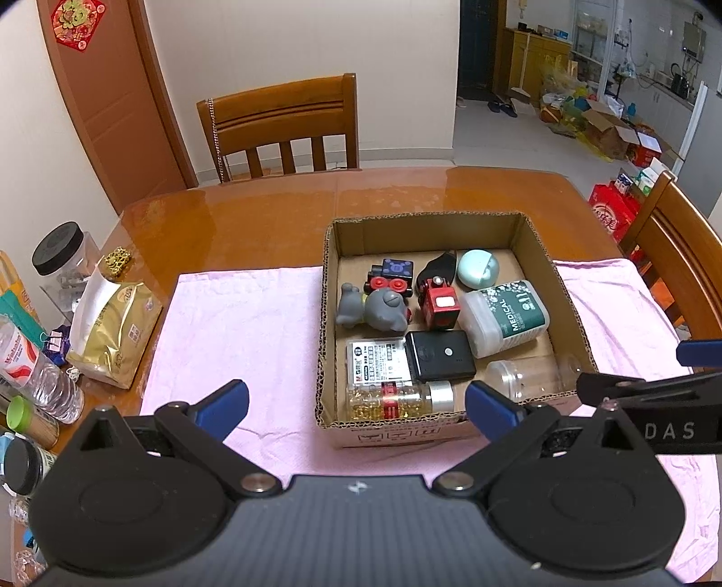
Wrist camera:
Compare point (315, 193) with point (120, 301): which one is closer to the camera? Point (120, 301).
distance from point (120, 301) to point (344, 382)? 30 cm.
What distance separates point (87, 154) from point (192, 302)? 128 cm.
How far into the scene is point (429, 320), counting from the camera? 33 cm.
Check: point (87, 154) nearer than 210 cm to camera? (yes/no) Yes.
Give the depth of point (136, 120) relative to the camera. 136 cm.
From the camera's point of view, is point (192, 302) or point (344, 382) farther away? Point (192, 302).
